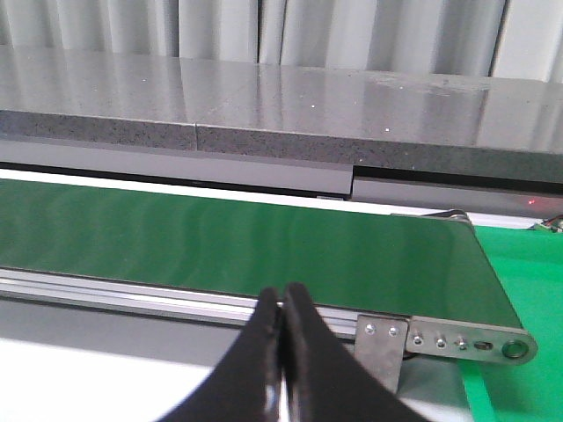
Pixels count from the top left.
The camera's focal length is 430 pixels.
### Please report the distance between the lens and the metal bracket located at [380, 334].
Seen from the camera, the metal bracket located at [380, 334] lies at a depth of 30.0 cm.

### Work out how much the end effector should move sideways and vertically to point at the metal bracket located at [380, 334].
In its own frame, the gripper should go toward the metal bracket located at [380, 334] by 6.6 cm to the right and 12.1 cm down.

